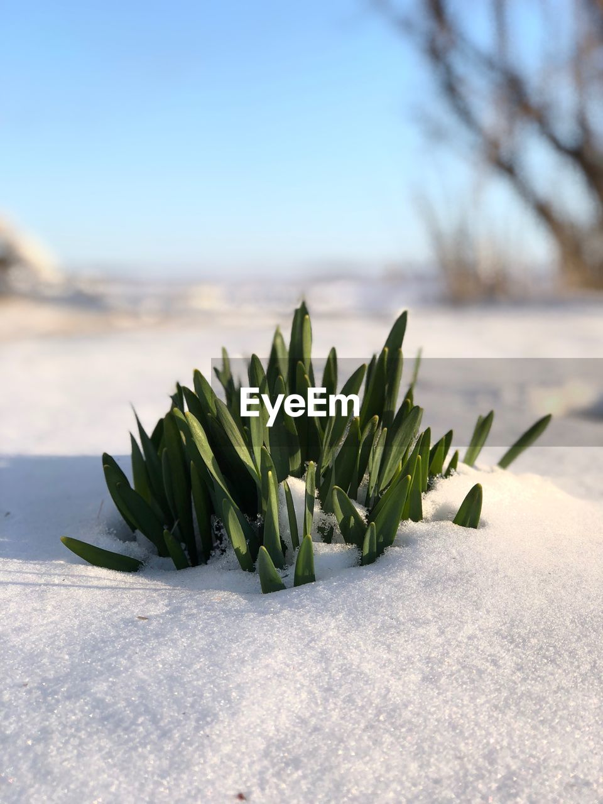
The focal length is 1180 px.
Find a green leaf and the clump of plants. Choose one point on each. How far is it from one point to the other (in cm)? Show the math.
Green leaf: at (179, 484), depth ≈ 58.8 cm
Clump of plants: at (259, 460), depth ≈ 54.7 cm
Gap across the image ≈ 4.4 cm
Depth gap = 58.8 − 54.7 = 4.1 cm
Distance = √(gap across the image² + depth gap²) = √(4.4² + 4.1²) = 6.0 cm
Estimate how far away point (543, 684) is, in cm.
47.6
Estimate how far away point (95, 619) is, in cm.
51.9
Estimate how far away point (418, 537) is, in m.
0.564
